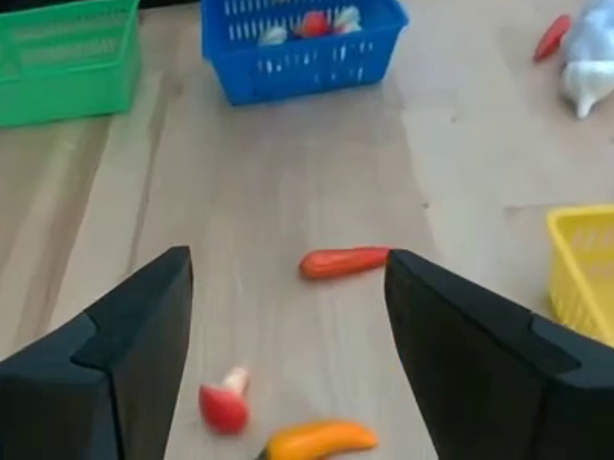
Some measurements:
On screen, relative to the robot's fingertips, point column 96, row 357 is lower.
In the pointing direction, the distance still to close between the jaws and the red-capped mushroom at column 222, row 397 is 0.09 m.
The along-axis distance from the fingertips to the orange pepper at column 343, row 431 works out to 0.08 m.
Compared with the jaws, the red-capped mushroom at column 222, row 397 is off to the left.
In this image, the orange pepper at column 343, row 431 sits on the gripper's right.
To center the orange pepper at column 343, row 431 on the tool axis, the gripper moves 0.04 m to the right and 0.13 m down.
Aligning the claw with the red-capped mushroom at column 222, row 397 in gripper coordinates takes 0.02 m to the left and 0.12 m down.
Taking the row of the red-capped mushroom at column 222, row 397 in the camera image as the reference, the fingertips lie above it.
